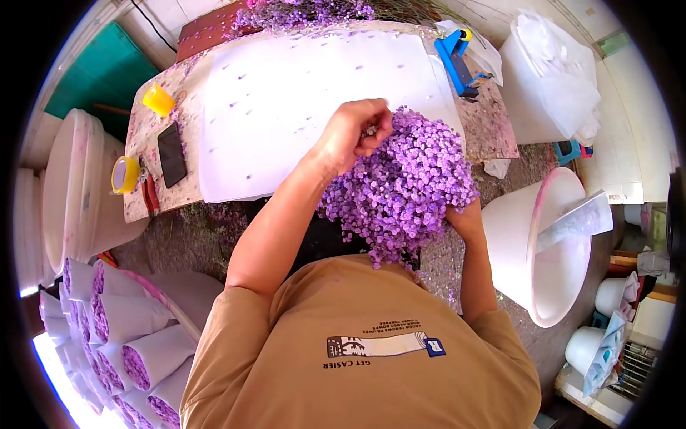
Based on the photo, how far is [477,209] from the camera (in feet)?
1.136

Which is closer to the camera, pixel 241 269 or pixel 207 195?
pixel 241 269

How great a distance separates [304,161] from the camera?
0.865ft

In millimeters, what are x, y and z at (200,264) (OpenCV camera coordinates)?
(-832, 230, 999)

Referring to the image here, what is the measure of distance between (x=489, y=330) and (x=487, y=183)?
1.205 metres

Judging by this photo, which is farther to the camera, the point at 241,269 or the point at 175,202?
the point at 175,202

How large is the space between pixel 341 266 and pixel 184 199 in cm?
39.9

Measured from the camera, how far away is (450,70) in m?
0.469

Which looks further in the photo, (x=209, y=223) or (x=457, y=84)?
(x=209, y=223)

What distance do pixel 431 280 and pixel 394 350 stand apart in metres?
1.049

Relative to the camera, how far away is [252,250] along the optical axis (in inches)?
11.02

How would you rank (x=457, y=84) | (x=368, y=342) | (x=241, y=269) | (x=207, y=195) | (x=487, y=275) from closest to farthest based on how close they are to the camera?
(x=368, y=342) → (x=241, y=269) → (x=487, y=275) → (x=207, y=195) → (x=457, y=84)

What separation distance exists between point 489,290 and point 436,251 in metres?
0.802

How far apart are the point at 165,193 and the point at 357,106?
503mm

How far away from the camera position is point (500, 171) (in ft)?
3.817

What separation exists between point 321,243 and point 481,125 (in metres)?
0.537

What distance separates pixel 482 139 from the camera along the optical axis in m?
0.497

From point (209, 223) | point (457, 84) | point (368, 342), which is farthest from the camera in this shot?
point (209, 223)

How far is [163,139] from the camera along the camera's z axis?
1.230 meters

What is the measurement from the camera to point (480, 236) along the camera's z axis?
14.34 inches

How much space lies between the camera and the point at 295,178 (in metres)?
0.268

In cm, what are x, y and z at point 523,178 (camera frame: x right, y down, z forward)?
(133.0, -34.1, 128.2)

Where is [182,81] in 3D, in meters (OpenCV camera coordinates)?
(-0.495, -0.418, 0.399)
